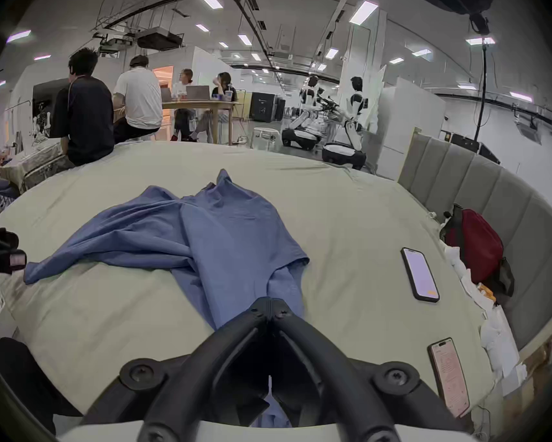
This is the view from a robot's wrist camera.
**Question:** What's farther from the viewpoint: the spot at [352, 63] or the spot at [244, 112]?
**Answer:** spot at [244, 112]

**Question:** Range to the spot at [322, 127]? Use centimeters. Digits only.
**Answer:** 362

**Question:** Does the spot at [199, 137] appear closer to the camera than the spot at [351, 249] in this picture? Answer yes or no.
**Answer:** no

